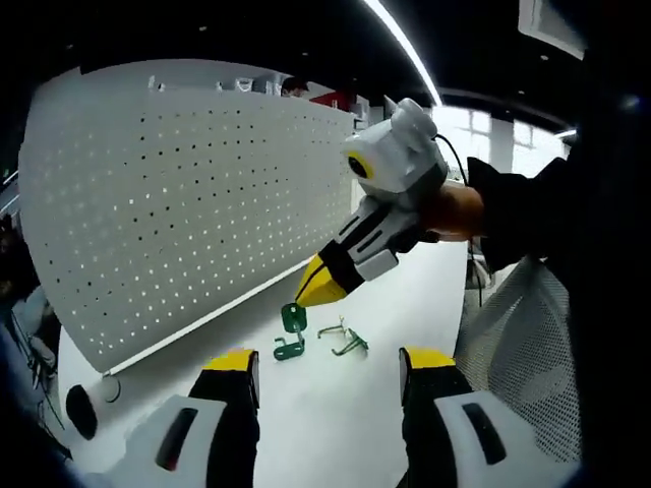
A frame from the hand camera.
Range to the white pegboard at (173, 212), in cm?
Approximately 24.0 centimeters

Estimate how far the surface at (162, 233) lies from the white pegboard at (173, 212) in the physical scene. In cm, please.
Approximately 3.3 centimeters

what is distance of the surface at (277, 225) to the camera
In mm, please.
Approximately 410 millimeters

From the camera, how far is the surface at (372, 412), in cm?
Approximately 19.8 centimeters

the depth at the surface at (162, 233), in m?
Approximately 0.233 meters

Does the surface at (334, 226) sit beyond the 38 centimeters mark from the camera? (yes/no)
Yes

